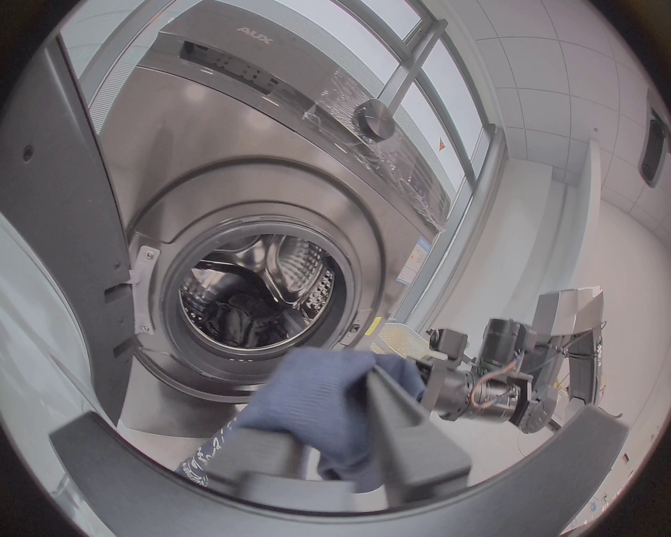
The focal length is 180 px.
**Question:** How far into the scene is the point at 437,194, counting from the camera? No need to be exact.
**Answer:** about 0.33 m

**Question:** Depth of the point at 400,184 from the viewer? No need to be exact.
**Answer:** about 0.27 m

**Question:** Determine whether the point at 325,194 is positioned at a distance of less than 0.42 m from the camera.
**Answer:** yes

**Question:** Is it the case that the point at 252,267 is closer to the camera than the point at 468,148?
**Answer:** yes

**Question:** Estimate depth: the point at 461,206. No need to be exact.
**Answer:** about 1.81 m

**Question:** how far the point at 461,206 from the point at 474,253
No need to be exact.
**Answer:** about 0.66 m

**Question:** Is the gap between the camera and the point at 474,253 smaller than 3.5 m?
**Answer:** yes

